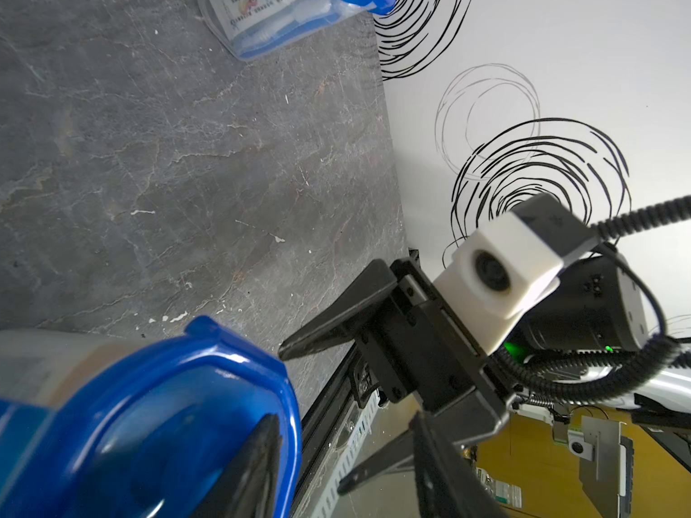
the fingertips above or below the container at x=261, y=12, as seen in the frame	Below.
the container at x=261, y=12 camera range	23.5 centimeters.
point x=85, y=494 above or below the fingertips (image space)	Below.
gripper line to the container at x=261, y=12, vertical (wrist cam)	Up 13.6 centimeters.
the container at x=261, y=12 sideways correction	Left 6.4 centimeters.
